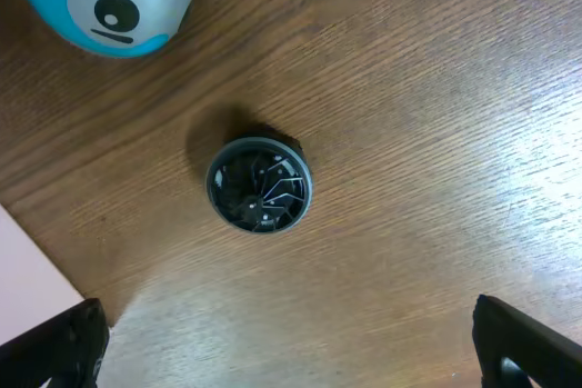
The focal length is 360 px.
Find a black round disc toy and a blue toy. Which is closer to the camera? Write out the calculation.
Black round disc toy: at (259, 181), depth ≈ 17.2 cm
Blue toy: at (119, 21), depth ≈ 12.2 cm
Compare the depths: 12.2 < 17.2
Closer: blue toy
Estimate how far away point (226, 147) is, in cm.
17.0
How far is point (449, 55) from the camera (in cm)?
16.2
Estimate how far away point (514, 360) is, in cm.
7.5
